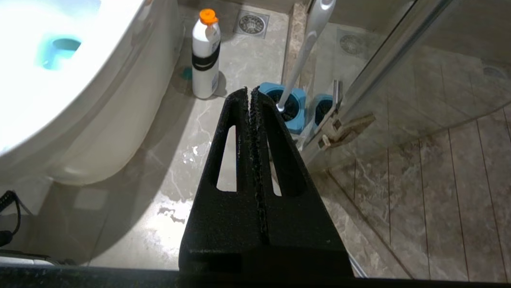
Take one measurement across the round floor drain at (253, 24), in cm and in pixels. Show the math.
Actual size: about 7.8 cm
Endpoints: (239, 20), (264, 28)
Size in the image = sqrt((264 - 239)^2 + (28 - 20)^2) = 26 px
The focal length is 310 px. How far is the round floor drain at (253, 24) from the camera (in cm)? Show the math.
Distance = focal length * actual size / size in the image = 310 * 7.8 / 26 = 93.0 cm
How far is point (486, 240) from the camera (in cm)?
66.8
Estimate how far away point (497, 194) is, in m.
0.71
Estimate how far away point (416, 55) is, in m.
0.29
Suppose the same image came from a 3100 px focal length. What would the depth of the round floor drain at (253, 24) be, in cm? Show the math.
Distance = focal length * actual size / size in the image = 3100 * 7.8 / 26 = 930.0 cm
